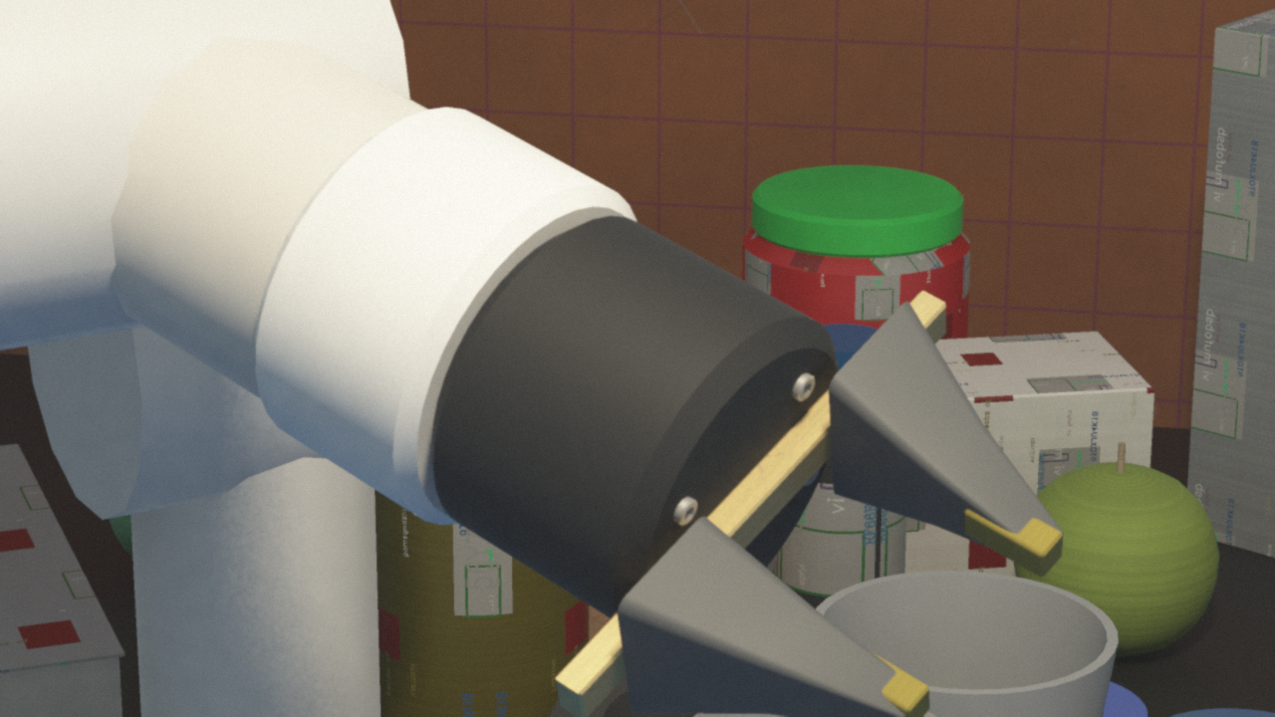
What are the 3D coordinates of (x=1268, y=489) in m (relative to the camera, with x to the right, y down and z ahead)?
(0.228, 0.047, 1.160)

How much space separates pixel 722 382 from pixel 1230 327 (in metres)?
0.634

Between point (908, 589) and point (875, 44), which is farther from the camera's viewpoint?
point (875, 44)

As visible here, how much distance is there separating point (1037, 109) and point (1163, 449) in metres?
0.178

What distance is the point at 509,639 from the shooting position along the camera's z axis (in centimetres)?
98.5

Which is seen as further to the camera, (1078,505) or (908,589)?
(1078,505)

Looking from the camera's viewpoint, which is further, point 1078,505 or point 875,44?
point 875,44

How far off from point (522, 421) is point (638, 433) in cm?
2.3

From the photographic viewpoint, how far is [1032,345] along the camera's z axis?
1.170 m

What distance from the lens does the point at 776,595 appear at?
0.547m

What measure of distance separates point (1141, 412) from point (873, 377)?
1.885 feet

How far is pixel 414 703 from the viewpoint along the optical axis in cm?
99.6

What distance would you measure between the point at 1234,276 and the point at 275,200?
24.57 inches

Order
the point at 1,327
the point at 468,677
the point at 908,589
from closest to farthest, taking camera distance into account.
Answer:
1. the point at 1,327
2. the point at 908,589
3. the point at 468,677

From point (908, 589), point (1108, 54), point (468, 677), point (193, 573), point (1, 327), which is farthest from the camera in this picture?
point (1108, 54)

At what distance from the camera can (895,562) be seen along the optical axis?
107.7 cm

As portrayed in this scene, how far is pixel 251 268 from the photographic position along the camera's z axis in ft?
1.938

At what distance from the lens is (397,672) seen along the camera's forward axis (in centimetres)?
99.7

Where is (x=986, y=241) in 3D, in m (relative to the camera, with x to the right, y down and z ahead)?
(0.152, -0.051, 1.396)

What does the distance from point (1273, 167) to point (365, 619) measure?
0.431 m

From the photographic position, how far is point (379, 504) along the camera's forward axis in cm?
98.5

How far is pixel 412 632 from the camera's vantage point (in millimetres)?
988

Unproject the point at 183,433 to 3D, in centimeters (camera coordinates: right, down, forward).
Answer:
(-11.1, 1.8, 78.4)
